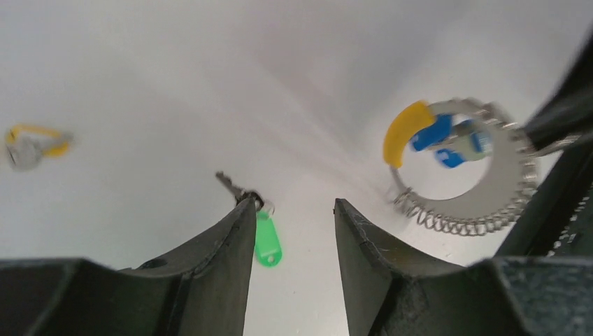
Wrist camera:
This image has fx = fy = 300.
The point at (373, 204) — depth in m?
0.283
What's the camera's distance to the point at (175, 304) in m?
0.052
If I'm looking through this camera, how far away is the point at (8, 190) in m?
0.257
